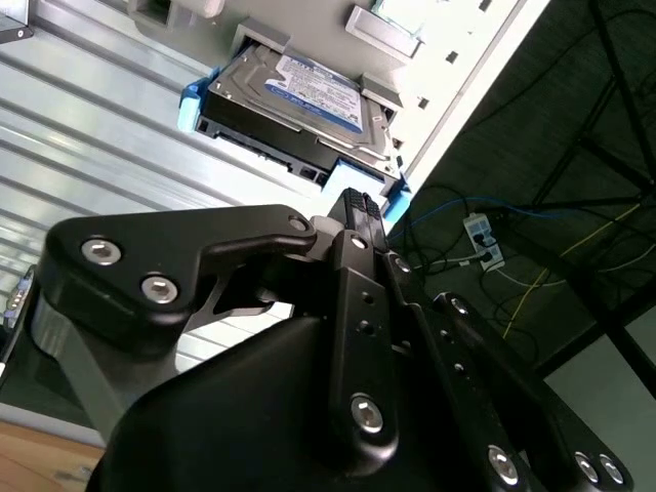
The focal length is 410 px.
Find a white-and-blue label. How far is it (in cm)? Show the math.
Location: (311, 86)
Edge pixels: (276, 69), (361, 110)
Size in the image = √((361 - 276)² + (110 - 69)²) = 94 px
Real size ≈ 5.7 cm
Depth = focal length × real size / size in the image = 410 × 5.7 / 94 = 24.9 cm
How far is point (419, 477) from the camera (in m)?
0.067
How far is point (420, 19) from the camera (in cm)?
28.0
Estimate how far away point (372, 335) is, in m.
0.084
